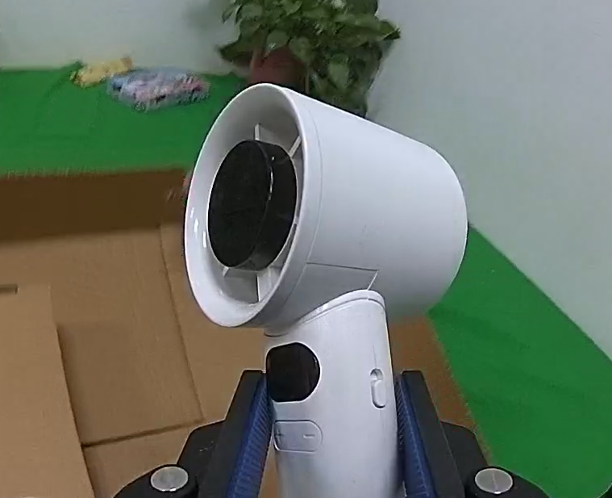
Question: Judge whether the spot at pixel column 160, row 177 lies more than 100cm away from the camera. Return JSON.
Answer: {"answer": false}

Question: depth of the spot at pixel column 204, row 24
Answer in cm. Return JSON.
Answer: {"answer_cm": 118.9}

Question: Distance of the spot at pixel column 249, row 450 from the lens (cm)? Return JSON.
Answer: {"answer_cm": 9.1}

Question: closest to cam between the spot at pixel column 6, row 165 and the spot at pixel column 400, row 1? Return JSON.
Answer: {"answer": "spot at pixel column 6, row 165"}

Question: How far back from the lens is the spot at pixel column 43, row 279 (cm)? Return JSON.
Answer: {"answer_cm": 38.2}

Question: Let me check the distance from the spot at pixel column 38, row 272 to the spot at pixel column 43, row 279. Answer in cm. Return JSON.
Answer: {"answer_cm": 0.9}

